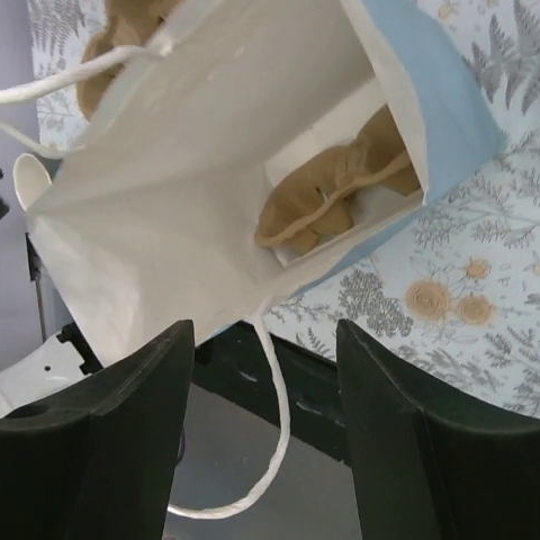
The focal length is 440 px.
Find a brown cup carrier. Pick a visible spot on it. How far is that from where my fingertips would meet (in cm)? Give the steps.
Where the fingertips would meet: at (264, 332), depth ~ 14.9 cm
Brown cup carrier: at (349, 171), depth ~ 36.8 cm
Forward = object depth - fingertip depth = 36.8 - 14.9 = 21.9 cm
Right of the fingertips ~ 6.9 cm
Down from the fingertips ~ -10.5 cm
Distance = sqrt(forward**2 + right**2 + down**2) = sqrt(21.9**2 + 6.9**2 + (-10.5)**2) = 25.2 cm
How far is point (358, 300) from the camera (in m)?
0.46
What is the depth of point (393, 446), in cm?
8.1
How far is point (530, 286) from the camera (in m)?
0.37
